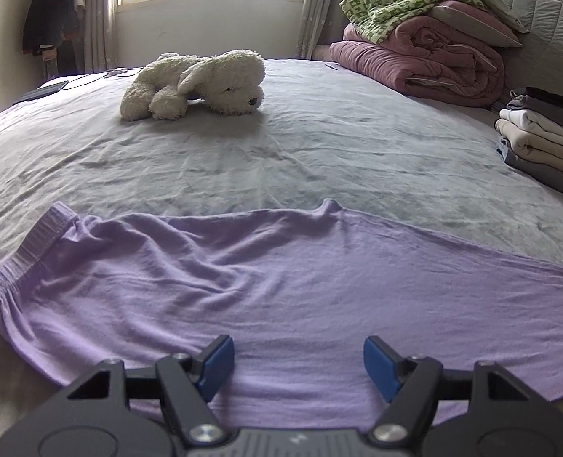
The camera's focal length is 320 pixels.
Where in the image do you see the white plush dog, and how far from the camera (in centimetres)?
(196, 85), 49.9 cm
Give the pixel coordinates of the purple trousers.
(268, 291)
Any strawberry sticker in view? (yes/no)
No.
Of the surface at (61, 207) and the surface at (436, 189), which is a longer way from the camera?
surface at (436, 189)
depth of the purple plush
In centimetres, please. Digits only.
Not in frame.
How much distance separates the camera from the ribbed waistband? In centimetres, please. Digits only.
17.7
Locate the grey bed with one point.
(302, 139)
